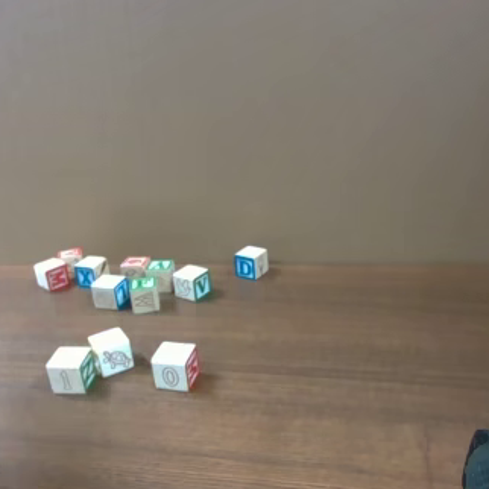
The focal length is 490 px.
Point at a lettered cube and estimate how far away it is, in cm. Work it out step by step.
Pixel: (108, 342)
Endpoints: (106, 332), (119, 372)
Size in pixels = √((119 − 106)² + (372 − 332)²) = 42 px
True size ≈ 3.8 cm
Depth = focal length × true size ÷ size in pixels = 490 × 3.8 ÷ 42 = 44.3 cm
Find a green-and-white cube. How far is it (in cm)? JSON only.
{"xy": [146, 304], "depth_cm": 54.7}
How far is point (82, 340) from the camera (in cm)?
50.1
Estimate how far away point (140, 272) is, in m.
0.596
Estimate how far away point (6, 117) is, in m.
0.617
